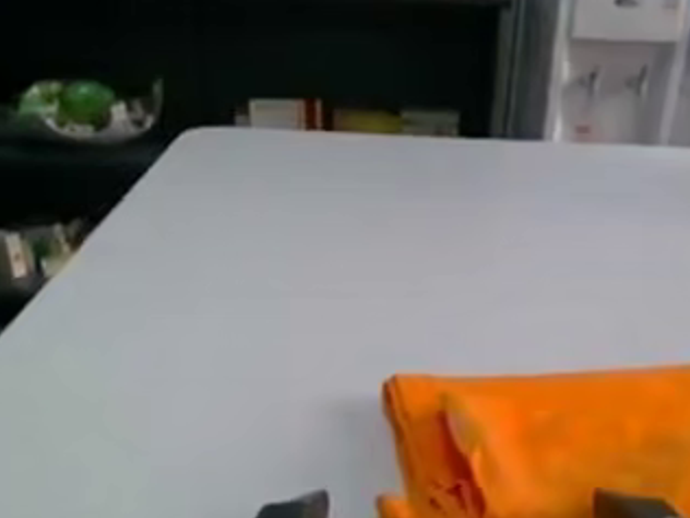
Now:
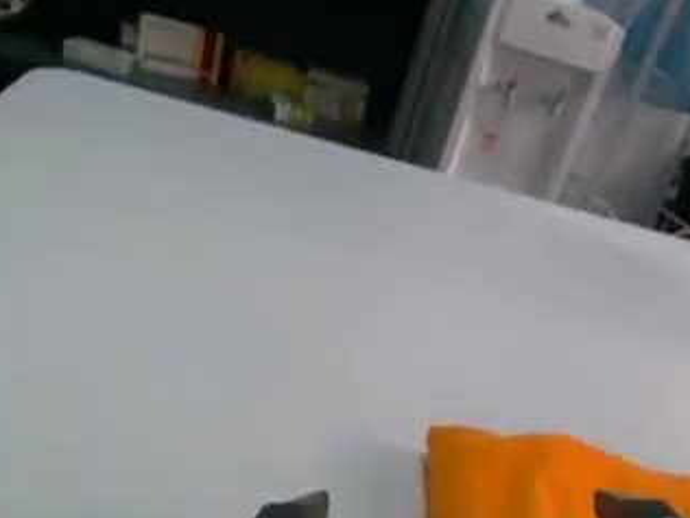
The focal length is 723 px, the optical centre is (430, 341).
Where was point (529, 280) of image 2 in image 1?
[634, 206]
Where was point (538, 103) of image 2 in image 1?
[623, 86]
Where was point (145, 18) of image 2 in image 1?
[253, 103]
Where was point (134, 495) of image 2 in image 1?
[335, 380]
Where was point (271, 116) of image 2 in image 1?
hidden
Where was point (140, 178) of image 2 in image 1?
[286, 189]
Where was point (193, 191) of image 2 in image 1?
[329, 191]
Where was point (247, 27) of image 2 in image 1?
[341, 89]
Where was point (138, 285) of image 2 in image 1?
[304, 256]
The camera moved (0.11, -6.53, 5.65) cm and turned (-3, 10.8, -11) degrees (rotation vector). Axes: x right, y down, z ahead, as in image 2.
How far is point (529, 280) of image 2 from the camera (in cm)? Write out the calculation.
In image 1: (634, 206)
Lens distortion: small
With the camera's turn undone = (634, 206) rotated by (3, -10.8, 11) degrees = (519, 200)
Parallax in y = 200 - 280 = -80 px
Pixels from centre = 200 - 341 = -141 px
Depth = (focal length * move down - pixels from centre * move ahead) / parallax = (723 * (-6.53) - (-141) * 5.65) / (-80) = (-4721.19 - (-796.65)) / (-80) = -3924.54 / (-80) = 49.1 cm
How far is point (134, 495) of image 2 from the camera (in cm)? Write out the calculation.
In image 1: (335, 380)
Lens distortion: small
With the camera's turn undone = (335, 380) rotated by (3, -10.8, 11) degrees = (190, 310)
Parallax in y = 310 - 495 = -185 px
Pixels from centre = 310 - 341 = -31 px
Depth = (focal length * move down - pixels from centre * move ahead) / parallax = (723 * (-6.53) - (-31) * 5.65) / (-185) = (-4721.19 - (-175.15)) / (-185) = -4546.04 / (-185) = 24.6 cm
